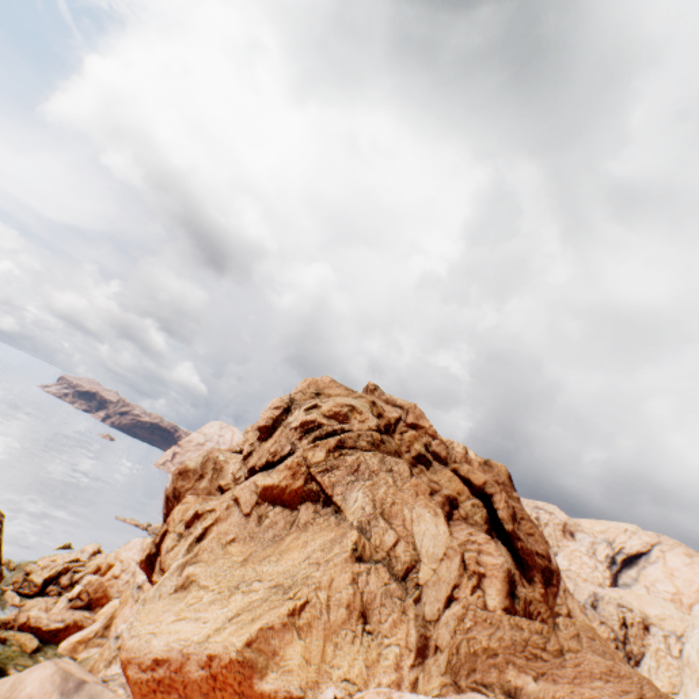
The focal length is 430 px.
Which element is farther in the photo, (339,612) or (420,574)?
(420,574)

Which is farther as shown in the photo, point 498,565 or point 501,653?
point 498,565

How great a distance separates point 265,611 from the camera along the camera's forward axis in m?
26.0

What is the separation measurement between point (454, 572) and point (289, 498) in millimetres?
12969

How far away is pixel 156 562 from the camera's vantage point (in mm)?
37497

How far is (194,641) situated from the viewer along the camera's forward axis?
25078 mm

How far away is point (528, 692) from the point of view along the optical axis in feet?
75.8

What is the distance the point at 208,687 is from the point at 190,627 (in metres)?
3.09

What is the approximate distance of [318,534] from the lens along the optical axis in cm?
3117

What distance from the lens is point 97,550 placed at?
212ft

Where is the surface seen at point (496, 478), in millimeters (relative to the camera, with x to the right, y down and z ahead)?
(16028, 14644, 48301)

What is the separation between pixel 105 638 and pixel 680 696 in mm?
53855

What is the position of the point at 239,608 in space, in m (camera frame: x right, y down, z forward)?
(-6.57, 15.78, 26.68)

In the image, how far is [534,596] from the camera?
3852cm

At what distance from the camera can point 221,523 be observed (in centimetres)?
3199

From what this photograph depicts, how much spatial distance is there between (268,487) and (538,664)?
20.1m

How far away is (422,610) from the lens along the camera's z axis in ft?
96.8

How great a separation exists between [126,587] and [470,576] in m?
47.9

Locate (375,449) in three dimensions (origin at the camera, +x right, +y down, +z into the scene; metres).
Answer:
(2.18, 8.94, 37.27)

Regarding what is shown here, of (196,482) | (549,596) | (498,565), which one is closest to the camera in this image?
(498,565)

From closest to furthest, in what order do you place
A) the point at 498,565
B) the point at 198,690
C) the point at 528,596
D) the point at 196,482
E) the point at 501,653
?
the point at 198,690 < the point at 501,653 < the point at 498,565 < the point at 528,596 < the point at 196,482

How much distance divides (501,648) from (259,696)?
14115 mm

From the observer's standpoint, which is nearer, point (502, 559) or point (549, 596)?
point (502, 559)
